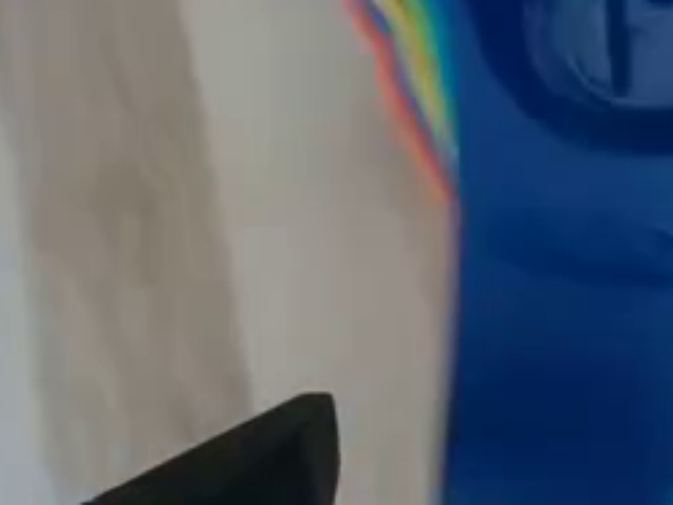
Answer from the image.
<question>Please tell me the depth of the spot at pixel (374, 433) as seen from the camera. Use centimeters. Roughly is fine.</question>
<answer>Approximately 19 cm.</answer>
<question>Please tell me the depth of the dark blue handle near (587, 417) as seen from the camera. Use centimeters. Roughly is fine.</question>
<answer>Approximately 11 cm.</answer>
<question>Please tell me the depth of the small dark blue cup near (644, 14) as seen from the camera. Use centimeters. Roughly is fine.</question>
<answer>Approximately 12 cm.</answer>
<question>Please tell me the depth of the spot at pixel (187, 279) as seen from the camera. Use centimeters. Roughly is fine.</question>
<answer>Approximately 21 cm.</answer>
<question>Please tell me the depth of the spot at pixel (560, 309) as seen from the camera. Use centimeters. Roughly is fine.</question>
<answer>Approximately 11 cm.</answer>
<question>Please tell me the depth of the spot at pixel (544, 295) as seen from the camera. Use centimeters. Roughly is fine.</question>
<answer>Approximately 11 cm.</answer>
